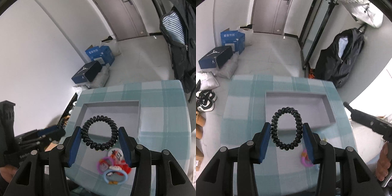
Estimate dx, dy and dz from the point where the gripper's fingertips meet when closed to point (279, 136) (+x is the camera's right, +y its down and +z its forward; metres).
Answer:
(-0.025, 0.058, 0.093)

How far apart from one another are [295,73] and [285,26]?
160.7 cm

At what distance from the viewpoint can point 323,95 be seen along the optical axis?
276 mm

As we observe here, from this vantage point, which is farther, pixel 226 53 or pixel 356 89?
pixel 226 53

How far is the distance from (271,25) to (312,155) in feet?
8.23

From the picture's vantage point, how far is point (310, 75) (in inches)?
38.67

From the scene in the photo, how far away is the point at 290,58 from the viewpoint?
127.7 centimetres

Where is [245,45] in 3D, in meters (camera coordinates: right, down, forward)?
(-0.753, -0.855, 1.155)

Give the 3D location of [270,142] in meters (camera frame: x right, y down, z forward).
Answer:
(-0.056, 0.111, 0.207)

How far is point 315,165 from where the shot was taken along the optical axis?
20.1 cm

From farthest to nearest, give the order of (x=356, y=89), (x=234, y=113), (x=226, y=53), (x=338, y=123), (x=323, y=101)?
(x=226, y=53)
(x=356, y=89)
(x=338, y=123)
(x=323, y=101)
(x=234, y=113)

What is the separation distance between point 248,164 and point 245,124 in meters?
0.19

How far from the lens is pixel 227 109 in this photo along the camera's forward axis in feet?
0.70

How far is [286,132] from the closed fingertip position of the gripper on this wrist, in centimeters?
8.6

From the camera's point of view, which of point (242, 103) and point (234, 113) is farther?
point (242, 103)

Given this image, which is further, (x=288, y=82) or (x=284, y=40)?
(x=284, y=40)

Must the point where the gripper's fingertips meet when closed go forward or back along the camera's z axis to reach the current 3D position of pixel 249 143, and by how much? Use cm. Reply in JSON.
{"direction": "back", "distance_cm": 5.6}

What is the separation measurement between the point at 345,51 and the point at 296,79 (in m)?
0.35

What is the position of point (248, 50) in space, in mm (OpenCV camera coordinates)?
(-672, -740, 1153)

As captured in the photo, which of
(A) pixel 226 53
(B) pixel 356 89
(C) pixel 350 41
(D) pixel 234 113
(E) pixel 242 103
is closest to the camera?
(D) pixel 234 113

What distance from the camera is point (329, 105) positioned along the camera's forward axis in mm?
256

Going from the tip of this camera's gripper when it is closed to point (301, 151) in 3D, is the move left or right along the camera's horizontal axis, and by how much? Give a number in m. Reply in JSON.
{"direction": "right", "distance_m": 0.034}

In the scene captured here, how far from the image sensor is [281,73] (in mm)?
1021

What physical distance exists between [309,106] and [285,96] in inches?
3.83

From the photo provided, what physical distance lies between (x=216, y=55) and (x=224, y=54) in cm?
10.8

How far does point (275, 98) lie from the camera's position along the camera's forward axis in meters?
0.25

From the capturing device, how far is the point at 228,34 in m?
0.73
